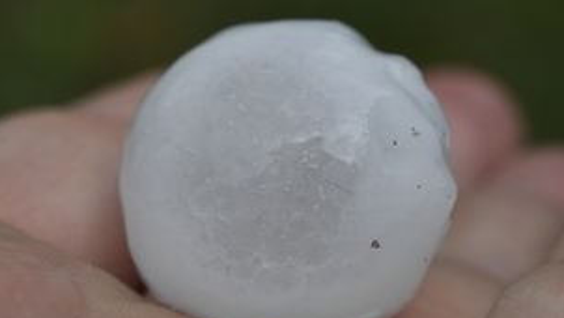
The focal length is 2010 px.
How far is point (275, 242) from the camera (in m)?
0.261
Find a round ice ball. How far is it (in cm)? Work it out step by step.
Location: (288, 182)
Edges: (124, 197), (449, 167)
Span in the image = √((449 - 124)² + (197 - 167)²) = 326 px
Physical span ≈ 4.3 cm
Depth = focal length · physical span / span in the image = 2010 · 4.3 / 326 = 26.5 cm
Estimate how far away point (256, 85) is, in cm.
26.7
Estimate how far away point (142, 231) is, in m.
0.270
